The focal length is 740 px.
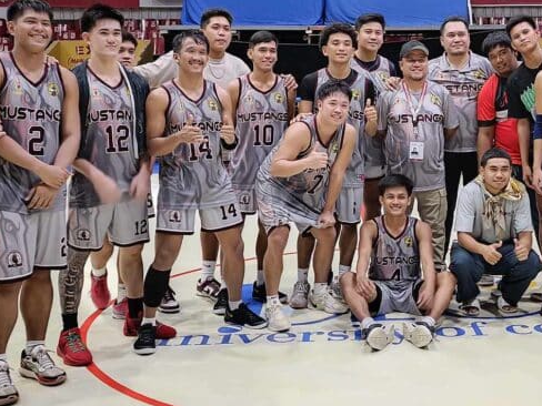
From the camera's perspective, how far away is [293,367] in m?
4.59

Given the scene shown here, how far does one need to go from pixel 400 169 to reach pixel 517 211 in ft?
3.33

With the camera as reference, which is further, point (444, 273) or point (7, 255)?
point (444, 273)

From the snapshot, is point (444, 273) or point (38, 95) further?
point (444, 273)

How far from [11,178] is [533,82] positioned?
374cm

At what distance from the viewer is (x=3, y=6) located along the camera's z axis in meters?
19.2

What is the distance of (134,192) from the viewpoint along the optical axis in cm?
482

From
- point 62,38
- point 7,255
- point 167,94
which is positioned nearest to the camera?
point 7,255

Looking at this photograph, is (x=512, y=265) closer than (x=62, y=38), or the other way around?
(x=512, y=265)

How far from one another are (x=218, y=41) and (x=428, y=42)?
884 centimetres

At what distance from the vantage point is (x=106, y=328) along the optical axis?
5595 mm

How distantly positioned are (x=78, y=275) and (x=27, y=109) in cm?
119

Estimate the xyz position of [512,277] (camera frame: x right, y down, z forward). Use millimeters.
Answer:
(1742, 549, 5223)

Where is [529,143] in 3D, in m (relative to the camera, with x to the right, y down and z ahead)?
(2.04, -0.46, 5.64)

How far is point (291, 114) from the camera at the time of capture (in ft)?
19.9

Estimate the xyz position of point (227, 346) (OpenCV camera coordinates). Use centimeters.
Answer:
(-27, 94, 505)

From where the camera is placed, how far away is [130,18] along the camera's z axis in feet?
62.8

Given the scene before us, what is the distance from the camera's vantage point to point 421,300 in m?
5.17

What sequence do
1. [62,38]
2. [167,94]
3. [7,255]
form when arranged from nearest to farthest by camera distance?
[7,255] → [167,94] → [62,38]

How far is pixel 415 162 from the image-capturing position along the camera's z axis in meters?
5.73

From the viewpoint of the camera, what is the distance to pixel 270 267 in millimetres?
5352

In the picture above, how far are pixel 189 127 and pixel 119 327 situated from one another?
1.69 metres

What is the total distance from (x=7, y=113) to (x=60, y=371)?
150 cm
